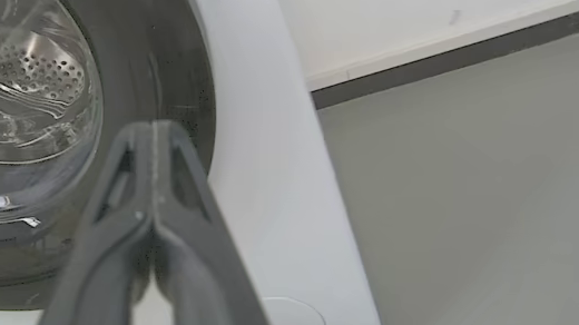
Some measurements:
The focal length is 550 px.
range to the surface at (329, 259) ... 23.6 inches
the surface at (158, 7) range from camera ... 14.9 inches
the surface at (538, 63) depth estimate ... 43.6 inches
estimated 3D distance, the surface at (3, 29) to the surface at (329, 259) ... 15.5 inches
